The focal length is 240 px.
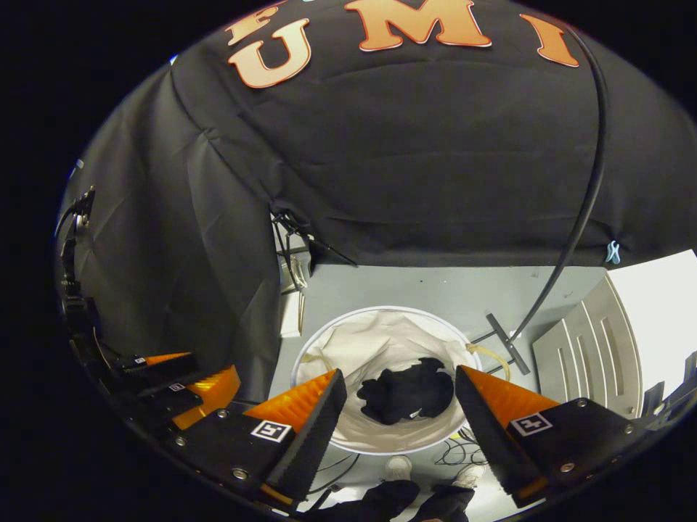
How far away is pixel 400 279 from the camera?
1.27m

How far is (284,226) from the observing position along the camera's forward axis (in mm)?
1075

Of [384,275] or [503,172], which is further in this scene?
[384,275]

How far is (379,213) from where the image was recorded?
0.95 meters

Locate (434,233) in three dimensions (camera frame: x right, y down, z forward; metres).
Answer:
(0.382, -0.145, 0.976)

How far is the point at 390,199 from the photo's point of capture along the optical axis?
2.824 ft

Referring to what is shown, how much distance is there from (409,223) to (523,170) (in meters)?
0.54

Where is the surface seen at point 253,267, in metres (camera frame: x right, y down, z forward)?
(-0.509, 0.038, 1.148)

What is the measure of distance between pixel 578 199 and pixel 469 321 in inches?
33.57

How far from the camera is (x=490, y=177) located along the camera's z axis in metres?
0.64

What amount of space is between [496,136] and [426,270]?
0.91 metres

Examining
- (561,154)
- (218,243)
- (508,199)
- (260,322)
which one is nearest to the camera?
(561,154)

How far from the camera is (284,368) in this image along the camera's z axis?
114.3cm

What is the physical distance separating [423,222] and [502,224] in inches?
13.80

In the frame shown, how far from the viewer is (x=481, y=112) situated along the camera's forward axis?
44.4cm

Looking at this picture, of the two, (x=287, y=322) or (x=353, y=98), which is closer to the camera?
(x=353, y=98)

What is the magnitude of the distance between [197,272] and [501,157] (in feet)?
4.18

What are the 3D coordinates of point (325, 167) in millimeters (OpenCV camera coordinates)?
(-99, -389, 793)

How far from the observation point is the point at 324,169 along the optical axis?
800 mm

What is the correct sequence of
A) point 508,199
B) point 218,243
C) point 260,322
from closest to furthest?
point 508,199, point 218,243, point 260,322

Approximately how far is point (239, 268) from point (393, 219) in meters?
0.81

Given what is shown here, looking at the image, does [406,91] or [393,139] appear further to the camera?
[393,139]

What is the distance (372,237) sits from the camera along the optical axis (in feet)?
3.63
